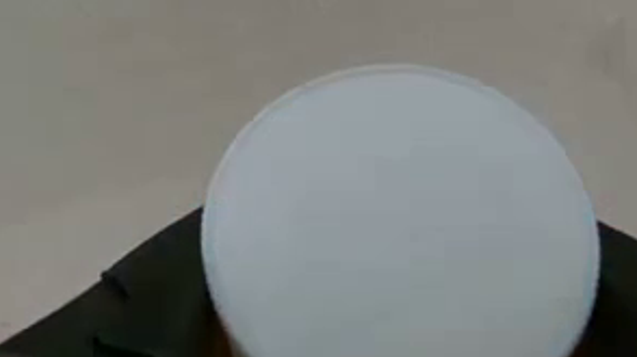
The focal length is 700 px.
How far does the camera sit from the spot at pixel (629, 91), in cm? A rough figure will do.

24 centimeters.

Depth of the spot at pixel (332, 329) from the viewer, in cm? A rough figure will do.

The spot at pixel (332, 329) sits about 8 centimeters away.

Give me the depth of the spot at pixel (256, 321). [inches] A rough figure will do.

3 inches, roughly.

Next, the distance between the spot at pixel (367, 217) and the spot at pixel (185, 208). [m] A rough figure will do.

~0.19 meters

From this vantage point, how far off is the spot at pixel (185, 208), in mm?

266 millimeters from the camera.

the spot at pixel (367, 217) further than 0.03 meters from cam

yes

